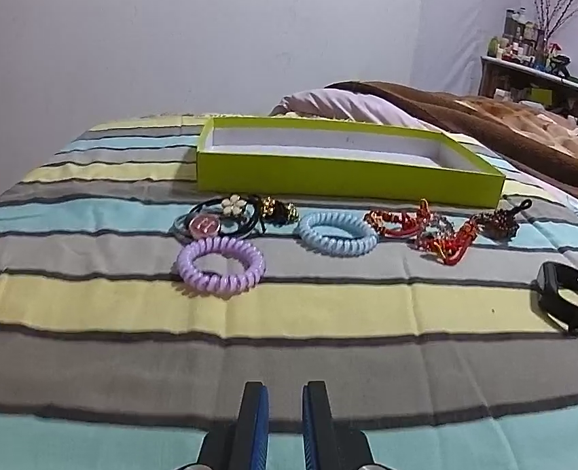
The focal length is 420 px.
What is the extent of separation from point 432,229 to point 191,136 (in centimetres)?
31.7

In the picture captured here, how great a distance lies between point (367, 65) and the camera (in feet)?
5.922

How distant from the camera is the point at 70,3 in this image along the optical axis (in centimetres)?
102.9

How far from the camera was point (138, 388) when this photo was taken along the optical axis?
155 millimetres

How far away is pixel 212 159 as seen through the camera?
326 mm

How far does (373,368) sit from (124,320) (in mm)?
122

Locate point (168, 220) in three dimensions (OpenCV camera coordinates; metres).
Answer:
(-0.086, -0.012, 0.292)

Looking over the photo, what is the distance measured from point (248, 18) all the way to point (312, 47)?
32.1 cm

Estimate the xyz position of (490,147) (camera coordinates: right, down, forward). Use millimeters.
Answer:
(411, -191, 780)

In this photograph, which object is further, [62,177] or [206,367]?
[62,177]

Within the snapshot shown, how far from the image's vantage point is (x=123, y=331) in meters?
0.186

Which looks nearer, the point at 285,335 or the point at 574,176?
the point at 285,335

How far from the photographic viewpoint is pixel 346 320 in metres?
0.208

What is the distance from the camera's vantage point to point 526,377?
0.567 ft

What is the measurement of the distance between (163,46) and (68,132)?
424 mm

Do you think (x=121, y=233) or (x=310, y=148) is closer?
(x=121, y=233)

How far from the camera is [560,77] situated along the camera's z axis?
80.10 inches

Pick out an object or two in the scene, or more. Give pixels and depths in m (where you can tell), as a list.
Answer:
- purple coil band (220, 263)
- striped cloth (171, 327): 0.192 m
- lime-green open tray (343, 182): 0.343 m
- black wristband (572, 297)
- blue coil band (337, 233)
